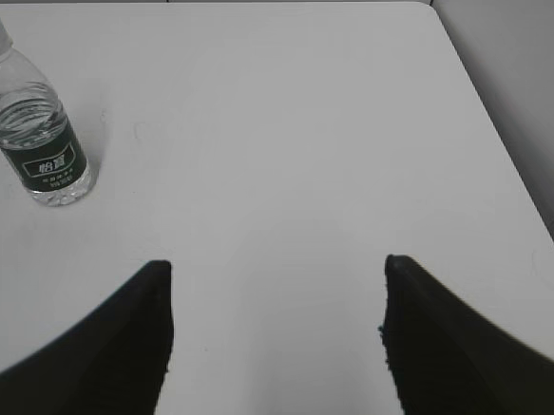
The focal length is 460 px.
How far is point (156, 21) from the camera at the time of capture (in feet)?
2.13

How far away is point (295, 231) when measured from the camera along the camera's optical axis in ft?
1.41

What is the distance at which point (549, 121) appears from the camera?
18.87 inches

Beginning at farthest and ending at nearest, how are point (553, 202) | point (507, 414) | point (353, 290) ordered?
point (553, 202)
point (353, 290)
point (507, 414)

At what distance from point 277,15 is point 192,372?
51.2 cm

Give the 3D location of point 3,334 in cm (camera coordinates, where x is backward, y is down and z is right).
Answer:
(-36.3, 9.6, -20.7)

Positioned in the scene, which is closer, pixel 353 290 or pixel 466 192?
pixel 353 290

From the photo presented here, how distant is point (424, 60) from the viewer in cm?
60.5

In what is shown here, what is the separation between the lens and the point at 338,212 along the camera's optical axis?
443 mm

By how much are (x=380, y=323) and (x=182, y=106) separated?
1.071 ft

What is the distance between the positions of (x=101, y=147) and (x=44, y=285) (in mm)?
164

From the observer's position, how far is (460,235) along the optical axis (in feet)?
1.41

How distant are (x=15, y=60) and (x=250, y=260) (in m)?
0.24

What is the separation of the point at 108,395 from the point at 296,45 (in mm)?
597

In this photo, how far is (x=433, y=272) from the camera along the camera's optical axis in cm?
40.4

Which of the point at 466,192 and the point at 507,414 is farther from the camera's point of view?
the point at 466,192

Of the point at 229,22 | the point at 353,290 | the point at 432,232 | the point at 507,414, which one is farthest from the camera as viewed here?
the point at 229,22

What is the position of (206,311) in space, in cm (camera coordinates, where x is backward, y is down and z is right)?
(-37.7, 8.3, -5.6)

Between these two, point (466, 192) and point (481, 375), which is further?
point (466, 192)

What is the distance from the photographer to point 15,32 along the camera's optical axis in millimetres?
622

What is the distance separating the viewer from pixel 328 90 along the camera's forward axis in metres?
0.56

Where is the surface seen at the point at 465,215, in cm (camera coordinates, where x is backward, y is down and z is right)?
(-44.4, 0.7, 18.0)

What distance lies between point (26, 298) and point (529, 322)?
1.325ft
